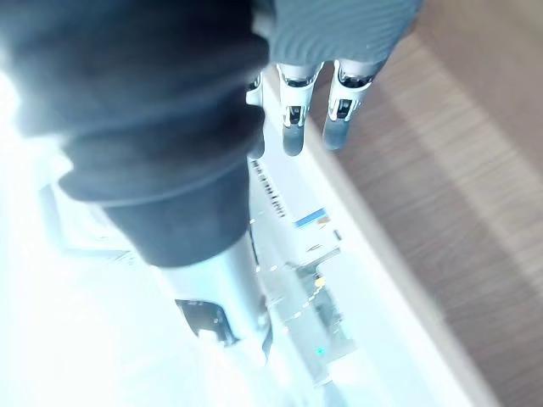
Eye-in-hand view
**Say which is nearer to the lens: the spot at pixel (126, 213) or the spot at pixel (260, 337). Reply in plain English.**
Looks like the spot at pixel (126, 213).

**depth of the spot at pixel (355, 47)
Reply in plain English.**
Maybe 61 mm.

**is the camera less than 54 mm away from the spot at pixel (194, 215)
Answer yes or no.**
no

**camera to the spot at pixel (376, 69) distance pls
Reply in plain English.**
Close to 114 mm.

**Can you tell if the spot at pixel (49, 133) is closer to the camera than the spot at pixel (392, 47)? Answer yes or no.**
yes

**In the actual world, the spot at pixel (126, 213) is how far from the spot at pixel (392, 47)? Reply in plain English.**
I get 96 mm.

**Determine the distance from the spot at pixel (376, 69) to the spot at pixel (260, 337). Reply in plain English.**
Roughly 138 mm.

